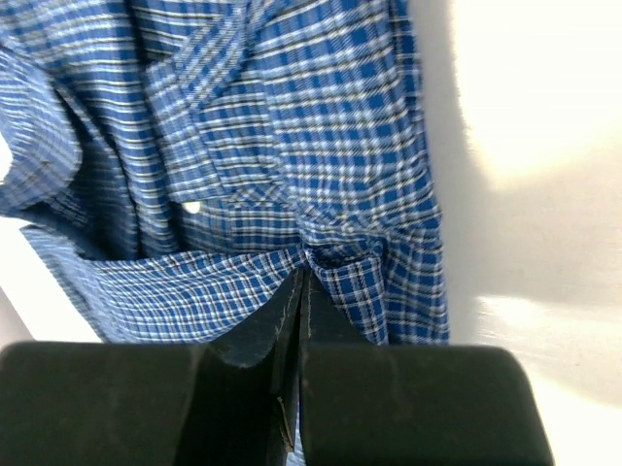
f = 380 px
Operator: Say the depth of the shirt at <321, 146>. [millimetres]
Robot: Somewhere near 111mm.
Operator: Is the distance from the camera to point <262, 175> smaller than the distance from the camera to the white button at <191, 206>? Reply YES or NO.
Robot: YES
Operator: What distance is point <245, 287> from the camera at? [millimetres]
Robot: Approximately 157mm.
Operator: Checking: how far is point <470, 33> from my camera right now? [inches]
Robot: Approximately 3.8in.
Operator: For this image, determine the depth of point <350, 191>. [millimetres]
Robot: It's 112mm away.
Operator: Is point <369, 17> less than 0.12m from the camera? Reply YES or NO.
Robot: YES
